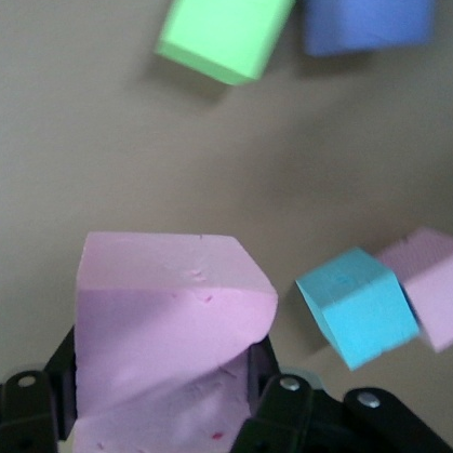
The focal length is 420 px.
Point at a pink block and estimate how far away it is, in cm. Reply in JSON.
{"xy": [438, 271], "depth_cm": 31.4}
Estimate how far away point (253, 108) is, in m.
0.324
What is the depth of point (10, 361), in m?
0.347
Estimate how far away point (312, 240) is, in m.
0.357
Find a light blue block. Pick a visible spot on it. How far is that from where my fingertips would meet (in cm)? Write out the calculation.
Where the fingertips would meet: at (169, 356), depth ≈ 16.4 cm
Light blue block: at (351, 293), depth ≈ 31.0 cm
Ahead = object depth − fingertip depth = 31.0 − 16.4 = 14.6 cm
Right of the fingertips ≈ 12.6 cm
Down from the fingertips ≈ 0.8 cm
Straight-line distance = √(ahead² + right² + down²) = √(14.6² + 12.6² + 0.8²) = 19.3 cm
